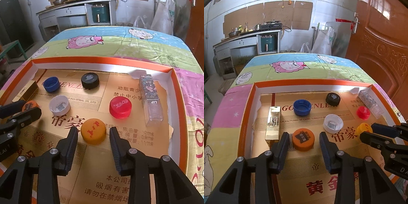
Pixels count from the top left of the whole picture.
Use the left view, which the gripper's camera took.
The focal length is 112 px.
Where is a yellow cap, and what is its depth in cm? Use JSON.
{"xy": [93, 133], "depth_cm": 12.1}
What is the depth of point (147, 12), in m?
1.176
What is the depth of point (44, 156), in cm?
6.9
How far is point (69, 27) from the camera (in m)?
1.604
